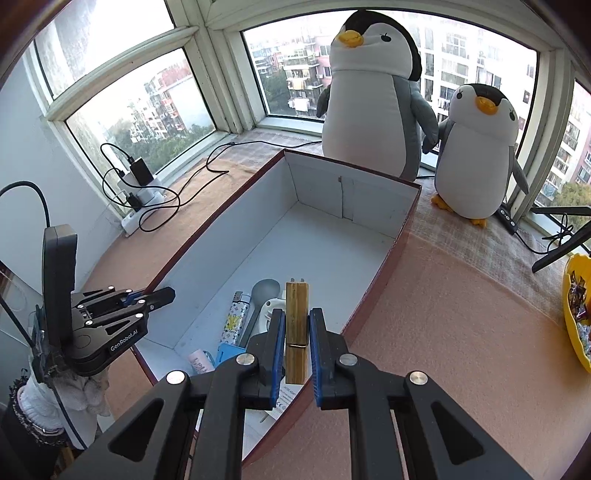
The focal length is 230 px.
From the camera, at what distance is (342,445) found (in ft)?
0.57

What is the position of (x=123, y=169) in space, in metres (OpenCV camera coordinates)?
(-0.423, -0.214, 0.409)

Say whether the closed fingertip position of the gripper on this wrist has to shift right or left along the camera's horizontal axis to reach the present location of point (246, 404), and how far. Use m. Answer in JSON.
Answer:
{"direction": "left", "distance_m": 0.018}

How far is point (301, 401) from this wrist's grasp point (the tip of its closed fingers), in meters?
0.07

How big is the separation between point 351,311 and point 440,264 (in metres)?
0.14

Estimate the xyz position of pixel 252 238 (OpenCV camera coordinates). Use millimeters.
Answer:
(-62, -26, 319)

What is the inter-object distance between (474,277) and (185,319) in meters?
0.40

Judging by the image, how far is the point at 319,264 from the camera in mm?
299

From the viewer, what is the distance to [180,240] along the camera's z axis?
38.2 cm

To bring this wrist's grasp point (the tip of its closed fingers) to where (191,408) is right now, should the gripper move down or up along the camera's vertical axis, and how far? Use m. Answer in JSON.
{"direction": "down", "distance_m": 0.017}

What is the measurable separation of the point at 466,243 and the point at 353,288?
0.19 meters

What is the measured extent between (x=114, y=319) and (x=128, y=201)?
393 mm

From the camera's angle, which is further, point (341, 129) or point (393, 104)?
point (341, 129)

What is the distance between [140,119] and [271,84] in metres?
0.36

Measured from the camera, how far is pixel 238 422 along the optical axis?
5.1cm

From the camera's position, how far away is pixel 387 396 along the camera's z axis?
0.06m

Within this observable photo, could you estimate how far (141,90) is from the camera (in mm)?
358

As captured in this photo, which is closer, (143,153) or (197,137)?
(143,153)

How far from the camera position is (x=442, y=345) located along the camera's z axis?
8.20 inches

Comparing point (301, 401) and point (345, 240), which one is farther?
point (345, 240)

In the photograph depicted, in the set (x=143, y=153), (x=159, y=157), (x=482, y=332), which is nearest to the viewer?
(x=482, y=332)

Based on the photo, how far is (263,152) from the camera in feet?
1.64

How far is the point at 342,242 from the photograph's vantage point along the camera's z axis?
0.31 metres

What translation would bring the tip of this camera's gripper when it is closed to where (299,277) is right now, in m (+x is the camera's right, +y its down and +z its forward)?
(0.002, -0.009, 0.164)

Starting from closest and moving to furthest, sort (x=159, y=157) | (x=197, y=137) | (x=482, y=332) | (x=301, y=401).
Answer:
1. (x=301, y=401)
2. (x=482, y=332)
3. (x=159, y=157)
4. (x=197, y=137)

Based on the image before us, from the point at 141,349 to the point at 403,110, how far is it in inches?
17.11

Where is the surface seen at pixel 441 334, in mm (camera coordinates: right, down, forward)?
(169, 90, 216)
